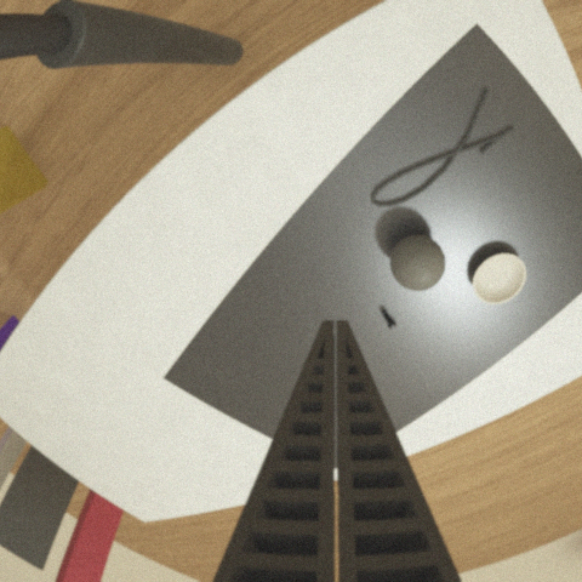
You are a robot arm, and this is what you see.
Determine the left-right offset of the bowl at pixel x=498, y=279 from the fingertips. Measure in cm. The off-center distance of the bowl from the gripper centerline is 22.3 cm to the right.
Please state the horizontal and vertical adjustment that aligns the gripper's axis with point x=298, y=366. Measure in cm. Pointing the fingers straight at point x=298, y=366 calls for a shift of 5.7 cm to the left and 30.9 cm down.
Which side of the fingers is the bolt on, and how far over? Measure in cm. Seen from the wrist camera, the bolt is offset from the fingertips by 7.3 cm to the right.
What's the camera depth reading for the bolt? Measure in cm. The z-distance from the camera to the bolt is 51.5 cm.
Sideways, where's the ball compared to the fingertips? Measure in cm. Lining my fingers up with the ball takes a sideways move of 9.1 cm to the right.
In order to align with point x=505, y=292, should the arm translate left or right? From the hand's current position, point x=505, y=292 is to the right.
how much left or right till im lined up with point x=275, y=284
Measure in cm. For the fingers to line up with point x=275, y=284, the hand should shift 7.9 cm to the left.
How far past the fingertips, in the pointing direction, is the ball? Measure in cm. The axial distance from the jaws to the ball is 25.1 cm.
